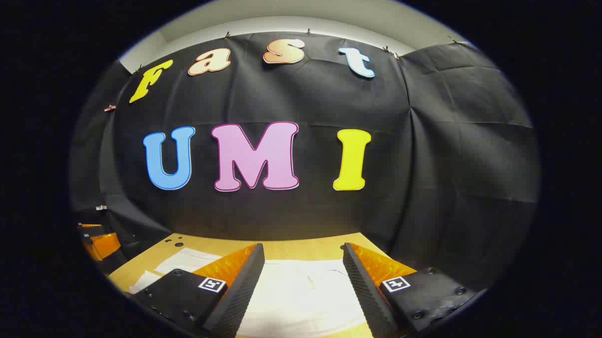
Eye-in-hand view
Question: Looking at this photo, what's the depth of the spot at pixel column 341, row 70?
Answer: Approx. 23.5 in.

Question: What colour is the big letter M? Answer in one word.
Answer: Pink

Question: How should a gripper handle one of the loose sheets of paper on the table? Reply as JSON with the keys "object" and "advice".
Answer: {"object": "sheet of paper", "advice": "Slide it to the table's edge, then pinch the overhanging part gently so it doesn't crease."}

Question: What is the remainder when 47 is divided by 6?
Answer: The remainder is 5

Question: How far from the camera would you say the table located at column 299, row 242 is?
Answer: Approx. 26.9 in.

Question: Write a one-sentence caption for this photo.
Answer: A fisheye view past two gripper fingers shows colourful cut-out letters on a dark cloth backdrop behind a table.

Question: Distance, the spot at pixel column 416, row 125 to the table located at column 299, row 242?
Answer: Approx. 37.0 in.

